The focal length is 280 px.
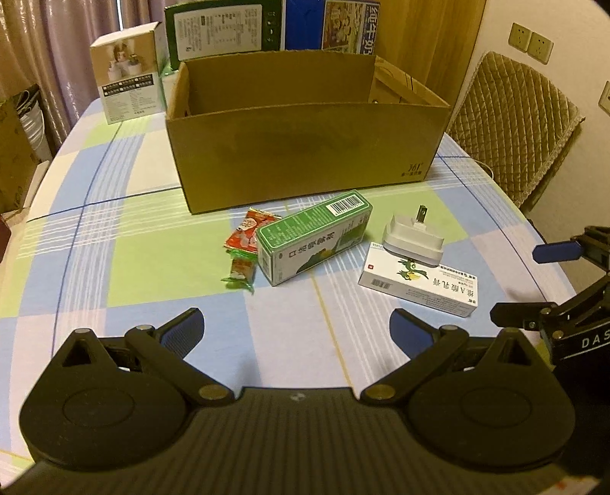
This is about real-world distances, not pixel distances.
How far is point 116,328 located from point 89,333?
192 mm

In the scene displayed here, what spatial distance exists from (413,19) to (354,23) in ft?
1.008

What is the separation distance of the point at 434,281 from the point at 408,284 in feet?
0.093

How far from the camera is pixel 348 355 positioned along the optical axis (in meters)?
0.233

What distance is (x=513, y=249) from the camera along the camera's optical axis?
32.3 cm

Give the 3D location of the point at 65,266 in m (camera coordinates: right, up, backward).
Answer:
(-0.286, -0.029, -0.262)

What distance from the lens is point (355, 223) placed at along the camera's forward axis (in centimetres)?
27.8

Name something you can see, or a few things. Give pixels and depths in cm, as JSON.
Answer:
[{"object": "padded chair", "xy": [514, 125], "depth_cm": 64.2}, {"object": "open brown cardboard box", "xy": [305, 148], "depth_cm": 29.4}, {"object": "small white box", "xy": [127, 82], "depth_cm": 40.9}, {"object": "green carton", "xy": [313, 238], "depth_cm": 25.1}, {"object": "white plug adapter", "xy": [413, 240], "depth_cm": 26.2}, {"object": "white medicine carton", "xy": [419, 283], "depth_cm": 25.2}]

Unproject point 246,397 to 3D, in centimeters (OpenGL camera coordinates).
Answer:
(-1.2, -3.6, -5.9)

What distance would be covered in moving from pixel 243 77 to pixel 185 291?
340 mm

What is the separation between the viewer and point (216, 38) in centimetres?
38.4

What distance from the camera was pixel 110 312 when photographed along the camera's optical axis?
23.7cm

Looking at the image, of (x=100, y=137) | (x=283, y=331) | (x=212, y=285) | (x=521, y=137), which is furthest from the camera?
(x=521, y=137)

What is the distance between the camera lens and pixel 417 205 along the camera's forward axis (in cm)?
36.3

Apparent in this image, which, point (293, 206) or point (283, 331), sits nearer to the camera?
point (283, 331)

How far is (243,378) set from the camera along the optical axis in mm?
214

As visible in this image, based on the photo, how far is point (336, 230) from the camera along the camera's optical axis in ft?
0.865

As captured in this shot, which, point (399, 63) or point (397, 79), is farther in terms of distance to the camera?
point (399, 63)
